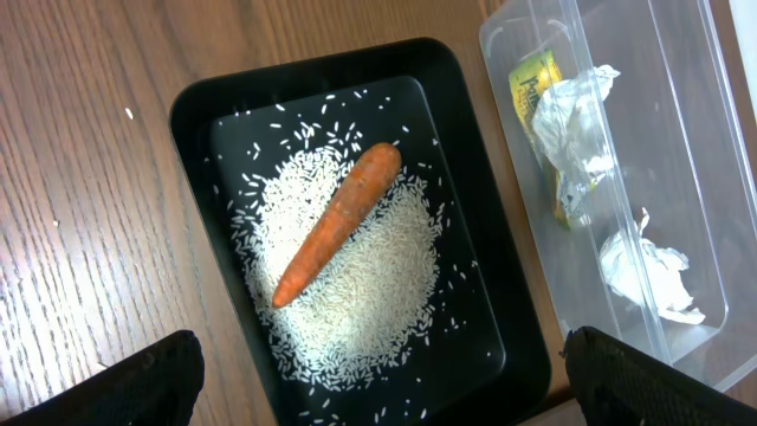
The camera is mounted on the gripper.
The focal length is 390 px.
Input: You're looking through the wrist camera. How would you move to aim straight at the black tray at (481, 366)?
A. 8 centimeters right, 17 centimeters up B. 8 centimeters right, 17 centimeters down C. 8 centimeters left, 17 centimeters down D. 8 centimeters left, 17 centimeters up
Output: B.
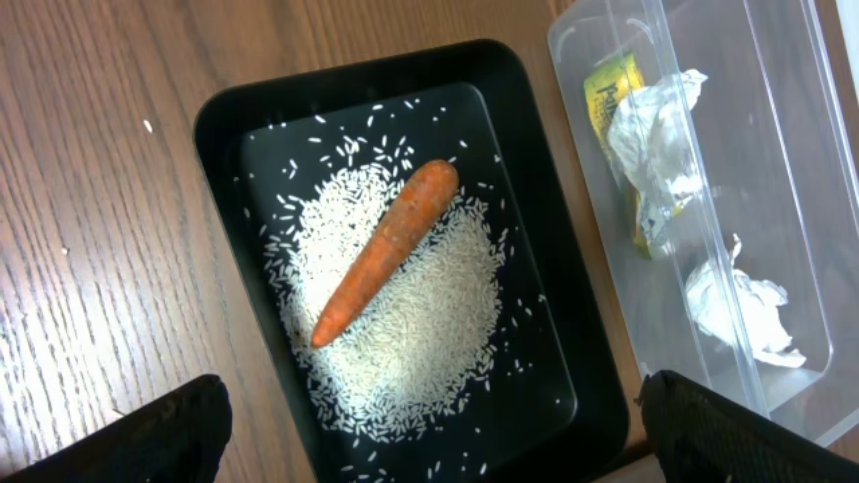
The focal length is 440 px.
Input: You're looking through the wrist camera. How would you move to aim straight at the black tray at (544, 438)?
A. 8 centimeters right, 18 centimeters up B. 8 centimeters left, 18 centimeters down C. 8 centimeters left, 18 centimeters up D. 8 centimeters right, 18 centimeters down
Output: D.
